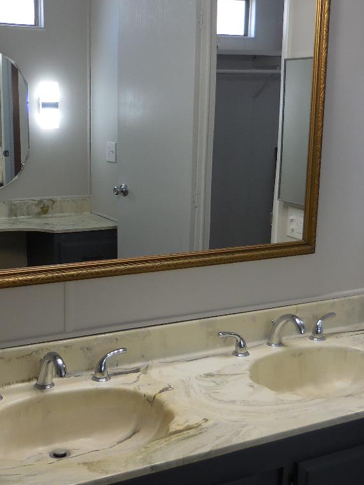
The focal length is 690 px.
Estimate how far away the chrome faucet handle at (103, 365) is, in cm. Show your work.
Endpoints: (121, 347), (98, 382)
Physical span ≈ 10.8 cm
Span in the image = √((121 − 98)² + (382 − 347)²) = 42 px
Distance from the camera = focal length × physical span / span in the image = 690 × 10.8 / 42 = 177.4 cm
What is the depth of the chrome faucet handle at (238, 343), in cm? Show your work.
Endpoints: (226, 330), (246, 357)
Physical span ≈ 9.5 cm
Span in the image = √((246 − 226)² + (357 − 330)²) = 34 px
Distance from the camera = focal length × physical span / span in the image = 690 × 9.5 / 34 = 192.8 cm
